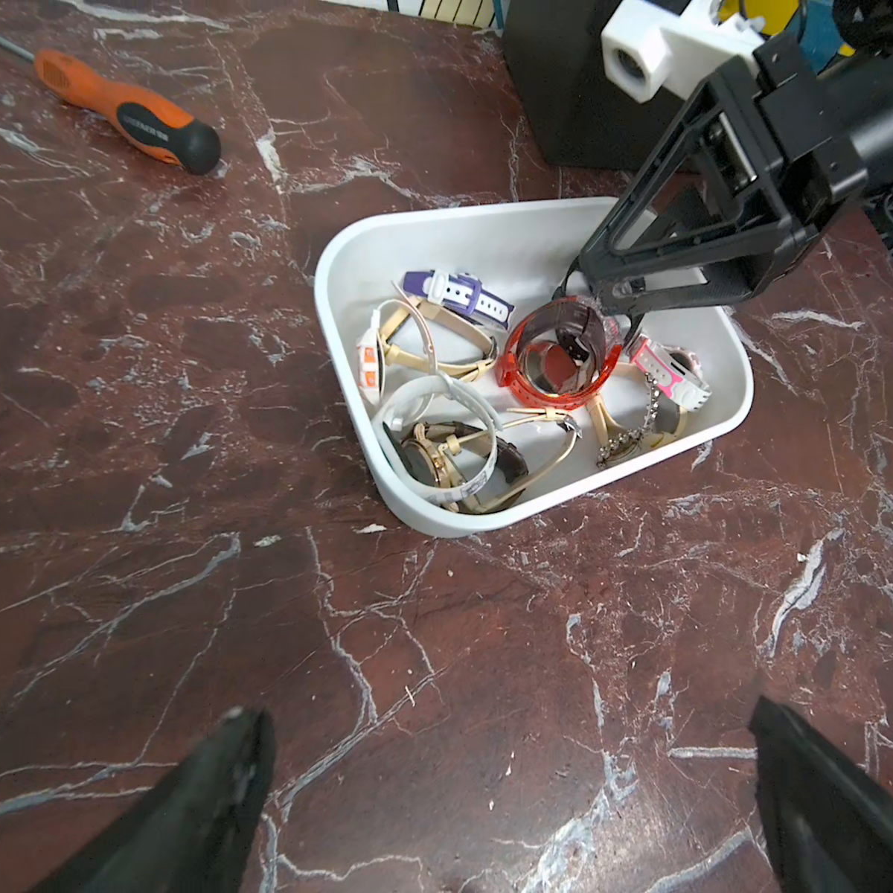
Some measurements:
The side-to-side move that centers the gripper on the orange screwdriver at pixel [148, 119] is 20 cm left.
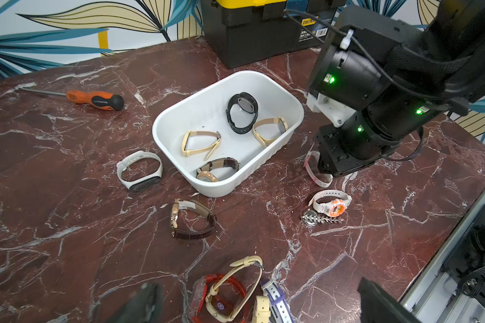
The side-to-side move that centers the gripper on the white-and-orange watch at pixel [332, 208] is 12 cm right.
